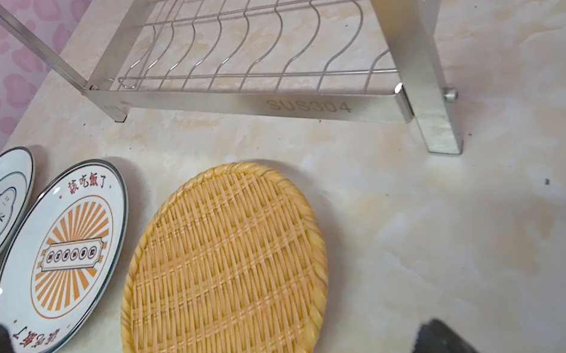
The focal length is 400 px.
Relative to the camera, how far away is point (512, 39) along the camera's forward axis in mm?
310

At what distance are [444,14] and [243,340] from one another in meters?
0.283

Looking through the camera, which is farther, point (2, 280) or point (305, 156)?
point (2, 280)

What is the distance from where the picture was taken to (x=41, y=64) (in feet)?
2.448

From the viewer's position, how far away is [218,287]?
1.047 feet

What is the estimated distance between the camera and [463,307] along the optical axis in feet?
0.848

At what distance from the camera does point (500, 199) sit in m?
0.272

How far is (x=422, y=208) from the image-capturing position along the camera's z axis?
29.0 centimetres

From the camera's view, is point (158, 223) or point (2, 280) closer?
point (158, 223)

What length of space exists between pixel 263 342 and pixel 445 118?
17.4 cm

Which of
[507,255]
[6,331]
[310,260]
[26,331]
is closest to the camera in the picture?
[6,331]

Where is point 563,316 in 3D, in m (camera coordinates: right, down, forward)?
(0.135, 0.062, 0.240)

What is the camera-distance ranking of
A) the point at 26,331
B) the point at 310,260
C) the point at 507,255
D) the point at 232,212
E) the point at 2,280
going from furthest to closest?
the point at 2,280, the point at 26,331, the point at 232,212, the point at 310,260, the point at 507,255

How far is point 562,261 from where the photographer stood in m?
0.249

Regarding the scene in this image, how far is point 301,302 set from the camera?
278 millimetres

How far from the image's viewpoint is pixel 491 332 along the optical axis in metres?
0.249

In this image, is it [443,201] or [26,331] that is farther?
[26,331]

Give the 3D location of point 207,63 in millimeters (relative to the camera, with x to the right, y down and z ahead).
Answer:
(-92, -127, 464)

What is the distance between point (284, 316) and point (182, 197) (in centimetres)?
13.6

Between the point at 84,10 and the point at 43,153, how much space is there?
0.414 meters

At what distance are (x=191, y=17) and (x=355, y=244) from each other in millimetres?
381

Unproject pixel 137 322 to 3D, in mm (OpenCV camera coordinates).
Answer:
(-119, 108, 325)

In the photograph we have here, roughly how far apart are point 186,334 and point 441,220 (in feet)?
0.632
